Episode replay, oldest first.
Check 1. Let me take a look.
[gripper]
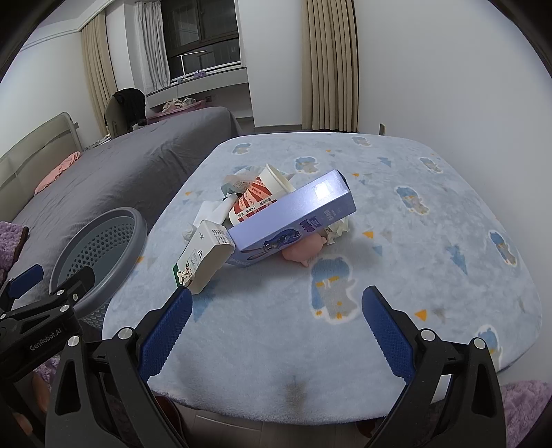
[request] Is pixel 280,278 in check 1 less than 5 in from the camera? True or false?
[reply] false
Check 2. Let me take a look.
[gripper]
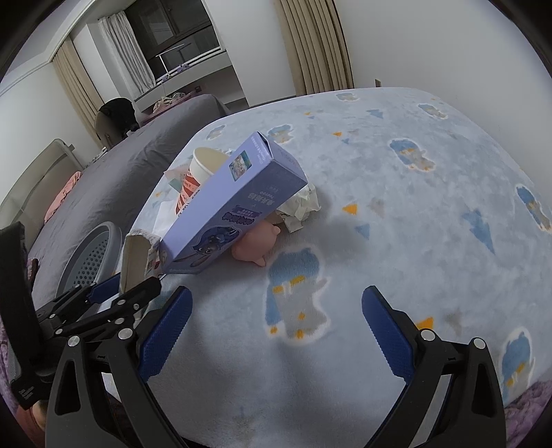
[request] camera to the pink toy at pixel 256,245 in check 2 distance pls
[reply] 7.0 in
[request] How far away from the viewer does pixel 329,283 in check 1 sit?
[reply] 9.0 in
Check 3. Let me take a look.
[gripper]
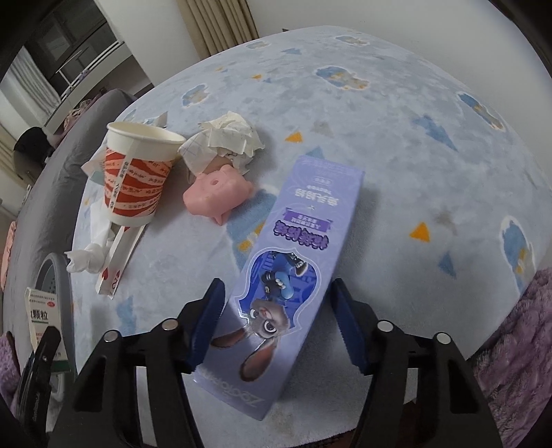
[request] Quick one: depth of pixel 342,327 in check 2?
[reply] 5.5 in
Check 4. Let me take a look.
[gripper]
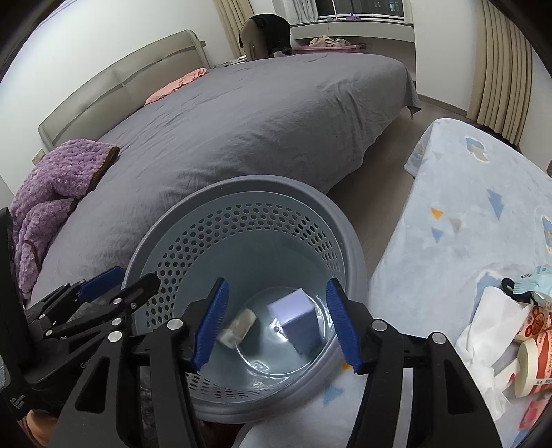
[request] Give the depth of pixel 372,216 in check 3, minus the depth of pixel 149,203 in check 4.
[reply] -6.2 in
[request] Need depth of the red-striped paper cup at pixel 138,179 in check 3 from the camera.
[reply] 5.2 in
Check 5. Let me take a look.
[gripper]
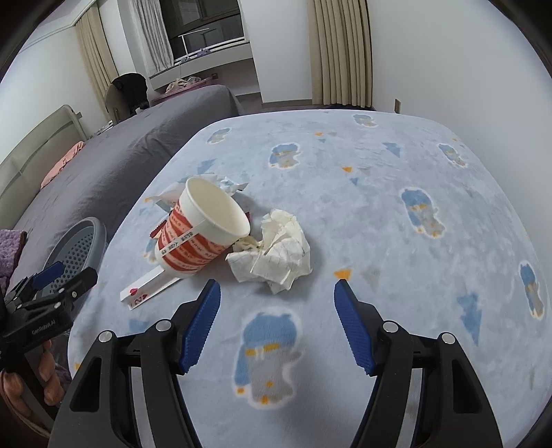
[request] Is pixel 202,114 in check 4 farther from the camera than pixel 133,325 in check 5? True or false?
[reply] true
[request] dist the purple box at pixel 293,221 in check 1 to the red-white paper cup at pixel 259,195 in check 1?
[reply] 2.5 in
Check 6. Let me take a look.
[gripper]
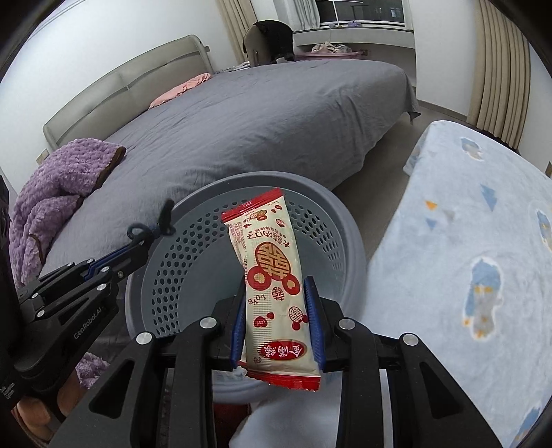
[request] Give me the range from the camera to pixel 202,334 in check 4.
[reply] 2.9 in
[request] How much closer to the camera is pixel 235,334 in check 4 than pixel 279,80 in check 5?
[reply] 49.7 in
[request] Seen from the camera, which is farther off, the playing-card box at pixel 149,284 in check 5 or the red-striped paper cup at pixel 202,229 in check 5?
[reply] the playing-card box
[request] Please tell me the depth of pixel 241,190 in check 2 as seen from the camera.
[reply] 5.0 in
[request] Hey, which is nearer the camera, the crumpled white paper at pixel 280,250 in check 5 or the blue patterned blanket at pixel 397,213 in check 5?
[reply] the crumpled white paper
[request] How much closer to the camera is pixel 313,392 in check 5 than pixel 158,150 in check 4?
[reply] 10.3 in
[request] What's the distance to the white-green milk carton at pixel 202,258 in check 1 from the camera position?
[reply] 7.9 in
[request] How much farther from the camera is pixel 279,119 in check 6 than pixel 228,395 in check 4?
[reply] 9.5 in
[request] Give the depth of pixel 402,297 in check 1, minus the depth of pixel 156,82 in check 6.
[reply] -48.2 in
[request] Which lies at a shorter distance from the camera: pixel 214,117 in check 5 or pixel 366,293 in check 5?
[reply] pixel 366,293 in check 5
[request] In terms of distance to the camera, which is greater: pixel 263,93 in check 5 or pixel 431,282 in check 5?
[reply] pixel 263,93 in check 5
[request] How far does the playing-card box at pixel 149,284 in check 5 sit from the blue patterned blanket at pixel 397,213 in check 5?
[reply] 11.7 in
